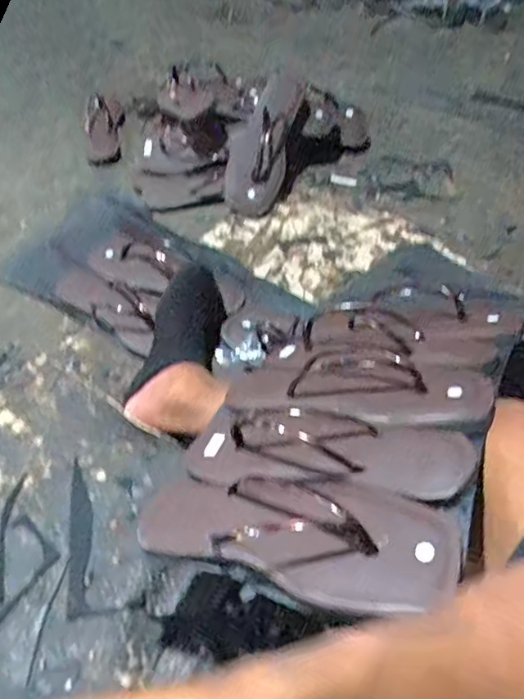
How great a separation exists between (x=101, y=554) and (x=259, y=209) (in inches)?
23.90

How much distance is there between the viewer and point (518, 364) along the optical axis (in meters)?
0.753

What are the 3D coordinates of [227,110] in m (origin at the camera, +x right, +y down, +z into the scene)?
(-0.063, -0.428, 1.028)

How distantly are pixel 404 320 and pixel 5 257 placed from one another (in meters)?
0.665

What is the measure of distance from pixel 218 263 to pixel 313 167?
0.302 m

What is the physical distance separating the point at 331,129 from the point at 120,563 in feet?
2.842

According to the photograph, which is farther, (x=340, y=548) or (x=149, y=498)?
(x=149, y=498)

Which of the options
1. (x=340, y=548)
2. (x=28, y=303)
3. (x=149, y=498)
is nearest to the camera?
(x=340, y=548)

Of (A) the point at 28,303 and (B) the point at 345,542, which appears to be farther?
(A) the point at 28,303

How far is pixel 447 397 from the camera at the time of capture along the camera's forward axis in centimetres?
49.3

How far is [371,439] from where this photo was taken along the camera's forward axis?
18.64 inches

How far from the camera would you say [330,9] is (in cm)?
189.2

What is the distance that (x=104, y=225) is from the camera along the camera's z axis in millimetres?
952

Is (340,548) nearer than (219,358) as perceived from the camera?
Yes

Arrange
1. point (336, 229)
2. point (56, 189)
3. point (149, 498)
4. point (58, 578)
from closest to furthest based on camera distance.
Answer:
1. point (58, 578)
2. point (149, 498)
3. point (336, 229)
4. point (56, 189)

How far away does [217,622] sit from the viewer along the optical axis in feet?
1.888

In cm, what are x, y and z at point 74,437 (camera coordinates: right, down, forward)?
(-22.6, 10.6, 69.2)

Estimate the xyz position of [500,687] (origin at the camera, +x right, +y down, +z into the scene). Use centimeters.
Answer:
(10.5, 14.9, 25.9)

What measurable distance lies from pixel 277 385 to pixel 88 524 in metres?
0.265

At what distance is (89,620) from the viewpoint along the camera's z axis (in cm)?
56.5

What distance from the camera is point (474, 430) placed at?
464mm

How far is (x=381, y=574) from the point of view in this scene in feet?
1.243

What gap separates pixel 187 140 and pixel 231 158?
84 mm
